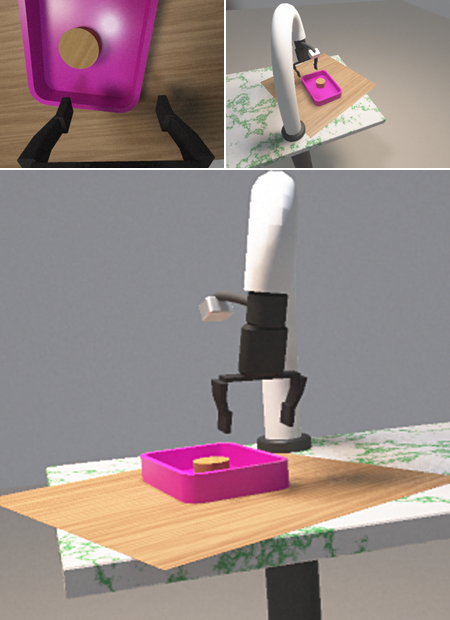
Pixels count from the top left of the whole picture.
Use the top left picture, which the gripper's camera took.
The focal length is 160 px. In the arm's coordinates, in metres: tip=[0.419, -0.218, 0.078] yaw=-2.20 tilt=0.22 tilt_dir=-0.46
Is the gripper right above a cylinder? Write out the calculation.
Cylinder: pixel (80, 47)
Spot straight below the gripper: (115, 78)
Error right in the picture: about -0.040 m
Error up in the picture: about 0.051 m
Picture right, in the arm's axes = (cos(yaw), sin(yaw)) = (cos(-2.20), sin(-2.20)) = (-0.589, -0.808)
Picture up, in the arm's axes = (-sin(yaw), cos(yaw)) = (0.808, -0.589)
Move = error right * picture right + error up * picture up = -0.040 * (-0.589, -0.808) + 0.051 * (0.808, -0.589) = (0.065, 0.002) m
Goal = tip + move = (0.419, -0.218) + (0.065, 0.002) = (0.484, -0.216) m
Length of the move = sqrt(0.065^2 + 0.002^2) = 0.065 m
Lined up (within 0.02 m)? 0.065 >= 0.02, so no
